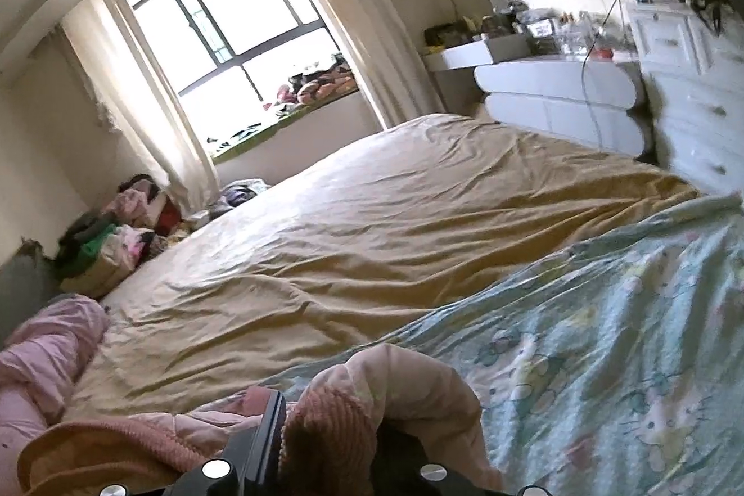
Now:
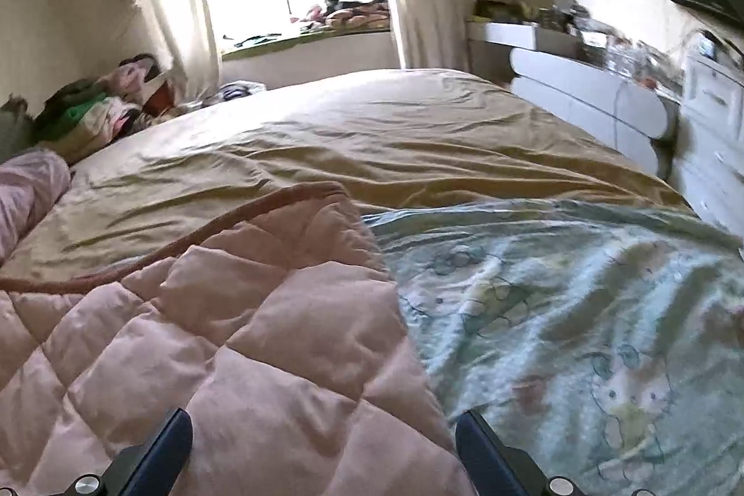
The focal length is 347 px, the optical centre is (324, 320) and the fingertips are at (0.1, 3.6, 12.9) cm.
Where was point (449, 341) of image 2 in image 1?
[508, 429]
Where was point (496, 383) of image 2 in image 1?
[553, 453]
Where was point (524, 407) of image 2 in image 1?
[579, 466]
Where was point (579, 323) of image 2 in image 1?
[613, 372]
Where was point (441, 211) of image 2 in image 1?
[474, 301]
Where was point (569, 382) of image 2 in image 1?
[613, 429]
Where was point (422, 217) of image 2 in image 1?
[459, 313]
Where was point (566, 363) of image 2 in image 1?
[608, 412]
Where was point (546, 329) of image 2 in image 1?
[585, 390]
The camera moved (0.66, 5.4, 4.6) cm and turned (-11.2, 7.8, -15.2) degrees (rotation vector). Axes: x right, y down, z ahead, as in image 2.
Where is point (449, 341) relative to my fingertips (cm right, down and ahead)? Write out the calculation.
Match in image 1: (508, 429)
Lens distortion: too large to triangulate
Depth by eye ≈ 22.5 cm
Right of the camera ≈ 8.5 cm
Down from the camera ≈ 1.4 cm
Offset = (right, down, depth) - fingertips = (8.5, 1.4, 22.5) - (0.1, 3.6, 12.9) = (8.4, -2.2, 9.6) cm
Between the fingers? no
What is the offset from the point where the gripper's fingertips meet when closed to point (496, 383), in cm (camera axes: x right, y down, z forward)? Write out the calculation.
Match in image 1: (553, 453)
Lens distortion: too large to triangulate
Depth by eye ≈ 19.5 cm
Right of the camera ≈ 10.8 cm
Down from the camera ≈ 3.9 cm
Offset = (right, down, depth) - fingertips = (10.8, 3.9, 19.5) - (0.1, 3.6, 12.9) = (10.7, 0.3, 6.6) cm
Between the fingers? no
